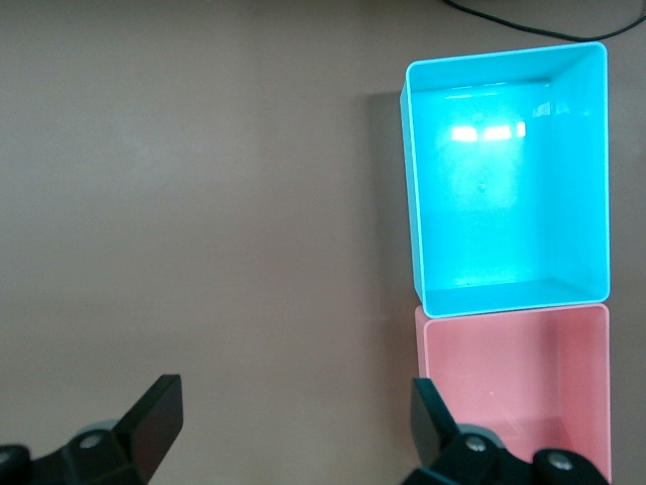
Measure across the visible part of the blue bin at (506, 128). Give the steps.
Physical size ≈ 32.2 cm
Opposite edges: (501, 52), (520, 308)
Apparent size = sqrt((520 - 501)^2 + (308 - 52)^2) = 257 px
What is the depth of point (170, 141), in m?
0.584
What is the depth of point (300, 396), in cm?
62.8
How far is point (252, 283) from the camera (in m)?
0.607
